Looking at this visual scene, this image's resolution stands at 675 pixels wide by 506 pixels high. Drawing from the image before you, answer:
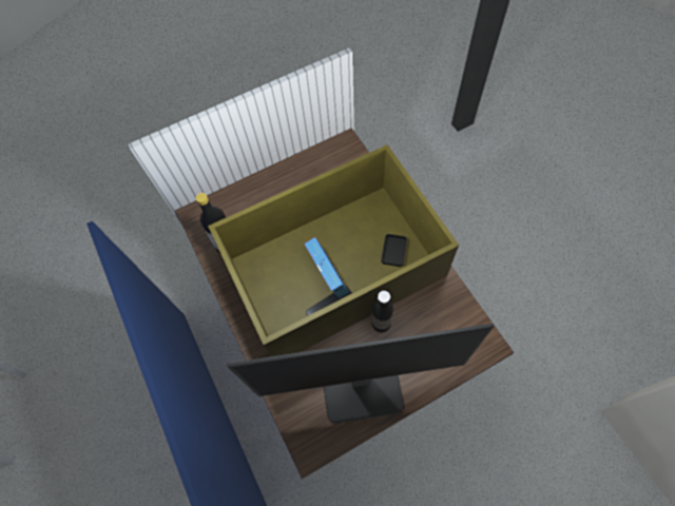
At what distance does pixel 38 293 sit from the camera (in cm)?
255.0

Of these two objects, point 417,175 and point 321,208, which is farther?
point 417,175

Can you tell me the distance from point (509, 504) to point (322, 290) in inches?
49.27

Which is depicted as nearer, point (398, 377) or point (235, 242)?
point (398, 377)

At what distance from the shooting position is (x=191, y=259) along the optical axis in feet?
8.504

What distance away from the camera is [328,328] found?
4.784 feet

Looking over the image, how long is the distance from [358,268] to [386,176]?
32.1 cm

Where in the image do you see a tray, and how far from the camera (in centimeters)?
(393, 250), 164.4 centimeters

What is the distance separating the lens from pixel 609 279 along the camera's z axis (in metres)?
2.439

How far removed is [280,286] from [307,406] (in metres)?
0.385

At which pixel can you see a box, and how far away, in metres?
(327,268), 1.523 metres

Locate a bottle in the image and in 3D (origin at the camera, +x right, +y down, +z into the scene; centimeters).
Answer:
[382, 313], at (12.4, 16.8, 139.3)

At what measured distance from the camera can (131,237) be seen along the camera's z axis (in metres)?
2.666

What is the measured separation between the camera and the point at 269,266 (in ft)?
5.392

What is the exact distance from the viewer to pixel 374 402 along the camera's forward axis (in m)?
1.434

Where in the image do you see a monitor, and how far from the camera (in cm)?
(360, 369), 122.3 cm

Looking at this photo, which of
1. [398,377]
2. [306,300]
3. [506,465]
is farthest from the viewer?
[506,465]

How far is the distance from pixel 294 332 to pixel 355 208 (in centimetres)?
55.4

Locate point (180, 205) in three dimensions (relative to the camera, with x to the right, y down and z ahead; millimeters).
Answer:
(-544, -167, 1752)

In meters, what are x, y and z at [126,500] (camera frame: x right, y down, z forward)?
(-0.887, 1.038, 2.115)

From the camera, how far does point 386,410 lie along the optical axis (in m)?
1.423
